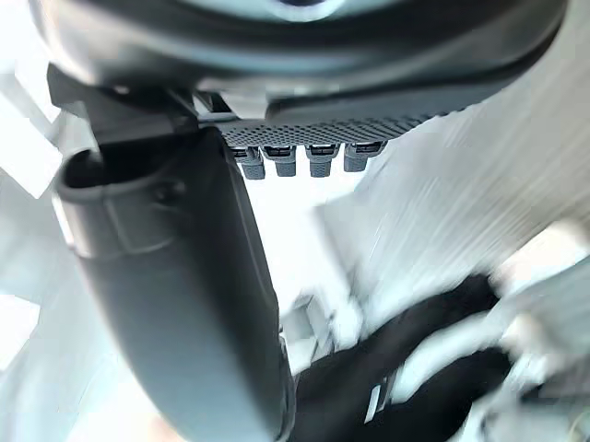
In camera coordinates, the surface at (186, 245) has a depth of 5.2 cm.
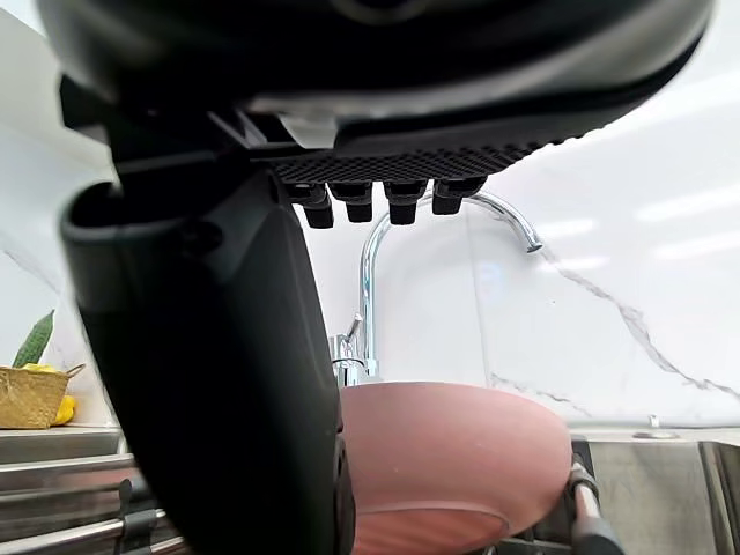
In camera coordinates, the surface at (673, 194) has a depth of 42.1 cm.
